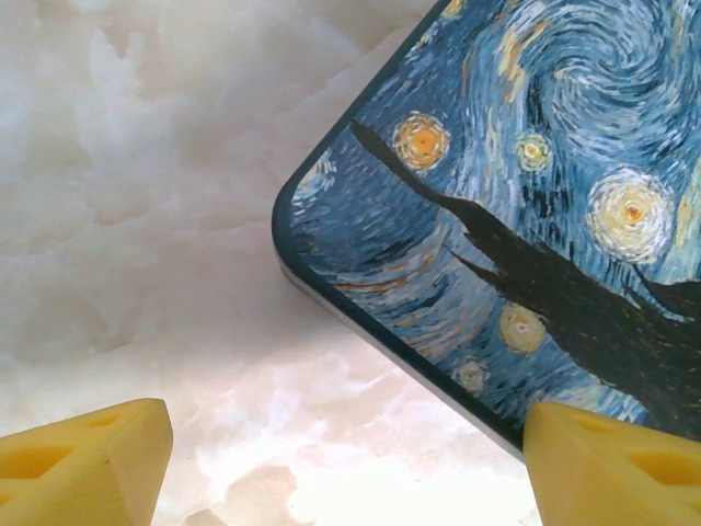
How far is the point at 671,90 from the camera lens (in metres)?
0.11

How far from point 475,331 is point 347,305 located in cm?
2.9

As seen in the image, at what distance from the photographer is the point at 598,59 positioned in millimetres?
104

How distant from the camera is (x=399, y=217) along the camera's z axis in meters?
0.09

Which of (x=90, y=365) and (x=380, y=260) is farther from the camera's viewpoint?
(x=90, y=365)

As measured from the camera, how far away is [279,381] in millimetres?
159

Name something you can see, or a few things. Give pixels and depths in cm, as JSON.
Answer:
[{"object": "box", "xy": [526, 219], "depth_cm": 9.8}]

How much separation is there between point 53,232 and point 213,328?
2.58 inches

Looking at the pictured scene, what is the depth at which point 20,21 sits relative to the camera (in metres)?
0.16

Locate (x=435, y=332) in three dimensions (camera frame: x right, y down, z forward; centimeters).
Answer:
(2.0, 1.4, 9.3)

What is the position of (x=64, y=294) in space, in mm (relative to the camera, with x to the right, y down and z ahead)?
(-98, 10, 150)

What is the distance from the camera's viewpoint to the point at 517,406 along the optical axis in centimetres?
9.5

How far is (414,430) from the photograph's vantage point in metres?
0.17

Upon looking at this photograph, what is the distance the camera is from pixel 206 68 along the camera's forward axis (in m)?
0.17

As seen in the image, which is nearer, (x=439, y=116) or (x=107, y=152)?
(x=439, y=116)

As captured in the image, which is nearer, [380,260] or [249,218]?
[380,260]

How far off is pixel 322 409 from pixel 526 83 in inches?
4.89

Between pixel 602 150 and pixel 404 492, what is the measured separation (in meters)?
0.13
